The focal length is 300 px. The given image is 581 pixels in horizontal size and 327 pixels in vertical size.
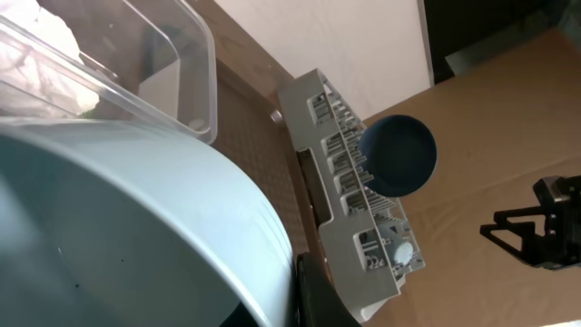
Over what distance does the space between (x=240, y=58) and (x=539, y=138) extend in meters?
0.95

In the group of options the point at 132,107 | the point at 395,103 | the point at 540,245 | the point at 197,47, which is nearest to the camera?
the point at 132,107

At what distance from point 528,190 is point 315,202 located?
2.532 feet

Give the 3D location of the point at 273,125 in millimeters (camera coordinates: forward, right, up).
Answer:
(552, -35, 71)

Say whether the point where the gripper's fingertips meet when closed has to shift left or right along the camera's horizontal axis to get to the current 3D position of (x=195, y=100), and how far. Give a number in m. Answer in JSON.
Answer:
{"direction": "left", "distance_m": 0.069}

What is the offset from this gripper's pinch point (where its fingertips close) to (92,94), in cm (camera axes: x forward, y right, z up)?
(4.3, -9.4, 6.7)

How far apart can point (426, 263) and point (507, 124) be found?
53.6cm

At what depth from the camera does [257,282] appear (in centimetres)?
6.4

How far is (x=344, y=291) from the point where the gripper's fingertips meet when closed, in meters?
0.45

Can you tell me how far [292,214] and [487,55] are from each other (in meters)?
1.00

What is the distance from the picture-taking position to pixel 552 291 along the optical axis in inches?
33.12

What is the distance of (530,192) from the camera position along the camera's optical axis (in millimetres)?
902

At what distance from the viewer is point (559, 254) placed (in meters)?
0.38

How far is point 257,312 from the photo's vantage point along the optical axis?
5.7cm

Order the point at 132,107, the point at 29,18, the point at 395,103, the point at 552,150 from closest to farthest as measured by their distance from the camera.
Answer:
the point at 132,107
the point at 29,18
the point at 552,150
the point at 395,103

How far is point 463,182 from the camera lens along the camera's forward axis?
39.12 inches

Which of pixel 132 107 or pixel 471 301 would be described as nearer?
pixel 132 107

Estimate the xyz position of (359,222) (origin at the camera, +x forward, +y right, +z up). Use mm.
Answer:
(511, 115, -102)

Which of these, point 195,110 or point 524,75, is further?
point 524,75

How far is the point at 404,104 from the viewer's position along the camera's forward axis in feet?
3.72

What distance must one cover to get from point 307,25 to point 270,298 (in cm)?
69.3

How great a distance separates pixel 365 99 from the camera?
41.00 inches

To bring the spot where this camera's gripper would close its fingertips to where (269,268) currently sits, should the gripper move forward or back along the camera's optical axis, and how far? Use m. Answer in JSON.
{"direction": "back", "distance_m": 0.024}

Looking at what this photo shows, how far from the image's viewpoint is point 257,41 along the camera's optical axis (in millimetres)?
666

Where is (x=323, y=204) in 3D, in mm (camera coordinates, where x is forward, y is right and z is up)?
(549, 57, -76)

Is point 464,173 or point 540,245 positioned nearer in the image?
point 540,245

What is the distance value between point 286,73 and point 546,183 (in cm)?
58.9
